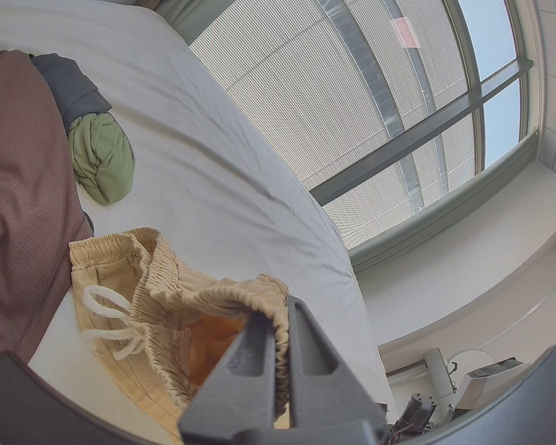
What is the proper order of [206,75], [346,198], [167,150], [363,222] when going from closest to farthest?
[167,150], [206,75], [346,198], [363,222]

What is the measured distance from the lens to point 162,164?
0.324m

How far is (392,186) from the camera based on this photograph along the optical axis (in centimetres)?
150.8

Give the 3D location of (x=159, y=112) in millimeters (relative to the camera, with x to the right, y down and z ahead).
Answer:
(-269, -239, 362)

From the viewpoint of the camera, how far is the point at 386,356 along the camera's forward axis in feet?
5.770

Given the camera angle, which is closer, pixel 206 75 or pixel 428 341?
pixel 206 75

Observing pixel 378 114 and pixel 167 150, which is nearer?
pixel 167 150

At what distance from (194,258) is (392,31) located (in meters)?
1.550

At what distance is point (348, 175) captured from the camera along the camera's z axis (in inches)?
56.60

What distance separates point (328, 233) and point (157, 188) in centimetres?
108.4

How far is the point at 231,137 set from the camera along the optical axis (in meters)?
0.657

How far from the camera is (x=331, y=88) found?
104.6 cm

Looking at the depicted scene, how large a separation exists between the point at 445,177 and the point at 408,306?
4.161ft

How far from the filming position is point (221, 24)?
0.732 m

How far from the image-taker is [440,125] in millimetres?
1096

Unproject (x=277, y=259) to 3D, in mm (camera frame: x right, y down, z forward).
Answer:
(-1, 101, 539)

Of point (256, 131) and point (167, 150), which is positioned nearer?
point (167, 150)

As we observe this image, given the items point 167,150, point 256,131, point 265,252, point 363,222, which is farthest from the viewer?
point 363,222

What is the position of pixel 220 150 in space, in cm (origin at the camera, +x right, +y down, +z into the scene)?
(-16.7, -20.4, 53.6)

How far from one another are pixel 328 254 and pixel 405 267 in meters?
1.404

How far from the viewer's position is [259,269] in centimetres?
44.6

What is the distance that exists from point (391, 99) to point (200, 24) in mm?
1274

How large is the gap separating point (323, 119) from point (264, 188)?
826 mm
